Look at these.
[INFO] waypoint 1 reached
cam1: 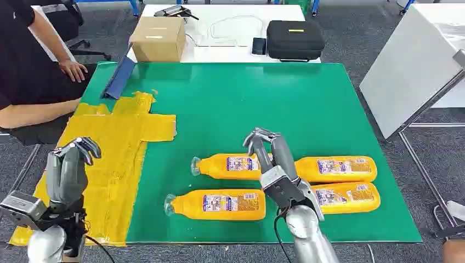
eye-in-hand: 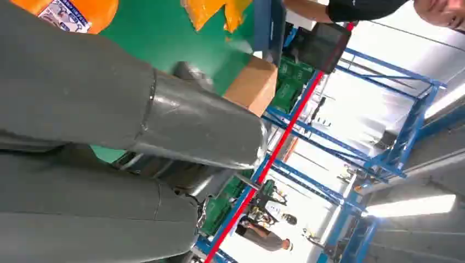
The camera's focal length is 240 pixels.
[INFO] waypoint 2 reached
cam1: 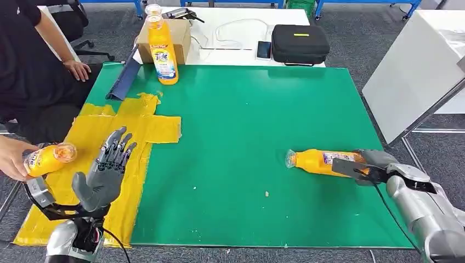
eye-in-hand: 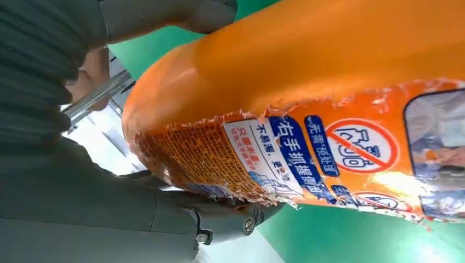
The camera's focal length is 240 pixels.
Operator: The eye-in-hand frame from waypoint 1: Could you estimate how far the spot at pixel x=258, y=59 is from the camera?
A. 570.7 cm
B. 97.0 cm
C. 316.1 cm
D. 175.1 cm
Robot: B.
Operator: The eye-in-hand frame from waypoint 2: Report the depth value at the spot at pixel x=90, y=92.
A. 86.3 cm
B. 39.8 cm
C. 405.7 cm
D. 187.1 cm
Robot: A.
